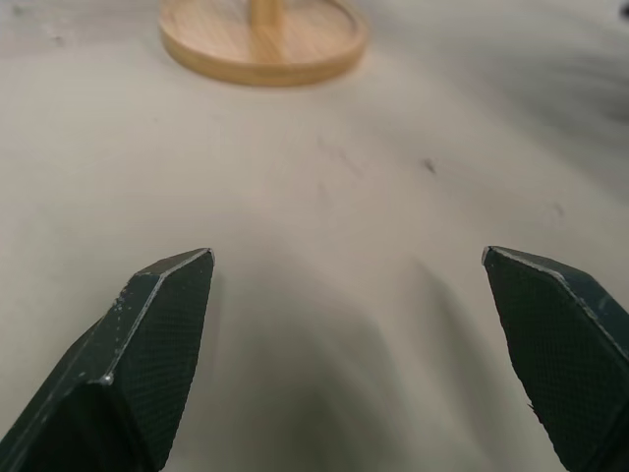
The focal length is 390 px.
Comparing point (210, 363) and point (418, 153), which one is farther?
point (418, 153)

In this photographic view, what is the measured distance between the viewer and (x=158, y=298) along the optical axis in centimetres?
6.9

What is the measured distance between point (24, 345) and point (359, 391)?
0.089 meters

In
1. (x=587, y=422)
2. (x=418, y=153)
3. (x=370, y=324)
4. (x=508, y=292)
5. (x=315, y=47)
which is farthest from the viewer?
(x=315, y=47)

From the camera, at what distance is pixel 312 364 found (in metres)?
0.106

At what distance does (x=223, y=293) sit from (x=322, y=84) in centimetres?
14.5

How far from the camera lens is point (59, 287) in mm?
113

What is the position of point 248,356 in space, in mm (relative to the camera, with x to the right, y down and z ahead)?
(-18, 32, 104)

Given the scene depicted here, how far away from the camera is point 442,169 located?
17.0 cm

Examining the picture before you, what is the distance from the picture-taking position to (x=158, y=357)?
6.9 centimetres

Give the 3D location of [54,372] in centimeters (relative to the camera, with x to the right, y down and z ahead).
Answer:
(-3.9, 2.0, 5.8)

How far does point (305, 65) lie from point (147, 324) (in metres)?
0.183

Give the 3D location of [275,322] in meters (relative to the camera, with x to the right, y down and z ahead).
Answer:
(-0.011, 0.024, 0.113)

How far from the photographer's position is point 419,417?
0.318ft

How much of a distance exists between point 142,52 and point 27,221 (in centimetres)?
13.8

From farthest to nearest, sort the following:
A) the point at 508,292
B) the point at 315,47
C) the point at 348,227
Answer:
the point at 315,47 → the point at 348,227 → the point at 508,292

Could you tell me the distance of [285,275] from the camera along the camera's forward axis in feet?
0.409

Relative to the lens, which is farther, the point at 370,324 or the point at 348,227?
the point at 348,227

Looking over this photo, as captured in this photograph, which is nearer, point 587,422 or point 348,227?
point 587,422

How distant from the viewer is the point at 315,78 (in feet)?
0.709

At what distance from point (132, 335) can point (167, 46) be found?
0.215 m

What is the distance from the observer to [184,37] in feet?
0.719

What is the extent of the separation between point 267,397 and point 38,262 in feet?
0.271
